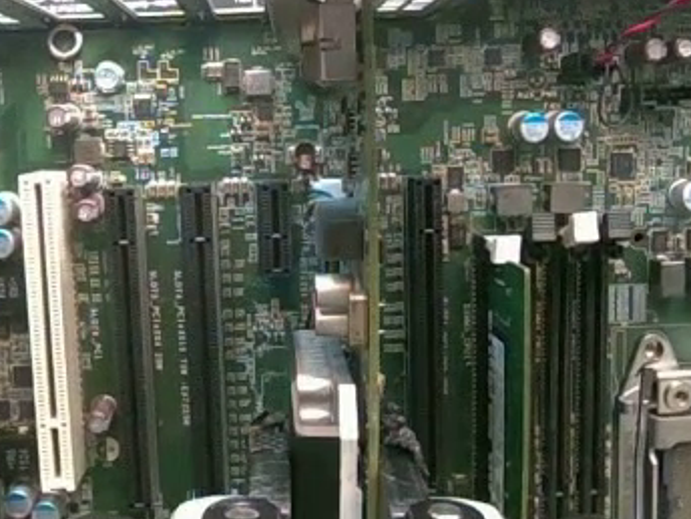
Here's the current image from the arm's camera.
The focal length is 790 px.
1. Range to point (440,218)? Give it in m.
Depth: 0.22 m.
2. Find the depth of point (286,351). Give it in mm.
Estimated at 227 mm.
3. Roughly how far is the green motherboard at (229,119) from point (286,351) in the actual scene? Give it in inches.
Straight line: 3 in.
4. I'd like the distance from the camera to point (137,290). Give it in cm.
22 cm from the camera.
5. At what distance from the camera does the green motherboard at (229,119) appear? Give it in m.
Looks like 0.21 m.
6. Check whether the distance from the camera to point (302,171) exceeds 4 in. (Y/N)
Y
